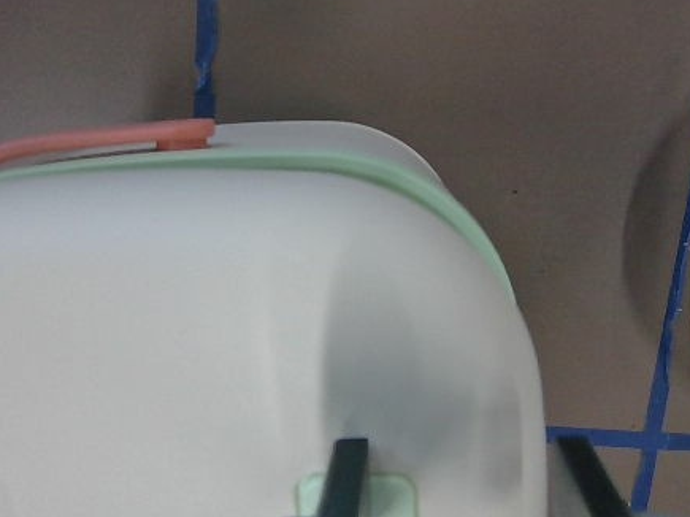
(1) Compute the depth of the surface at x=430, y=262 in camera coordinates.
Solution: 17.1 cm
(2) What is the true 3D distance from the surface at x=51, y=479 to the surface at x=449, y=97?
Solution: 23.5 cm
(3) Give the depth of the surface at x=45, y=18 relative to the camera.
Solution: 34.2 cm
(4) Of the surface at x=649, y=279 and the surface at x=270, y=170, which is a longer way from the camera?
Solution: the surface at x=649, y=279
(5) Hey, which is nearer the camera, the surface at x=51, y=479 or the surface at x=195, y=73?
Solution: the surface at x=51, y=479
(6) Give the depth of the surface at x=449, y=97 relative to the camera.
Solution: 34.4 cm
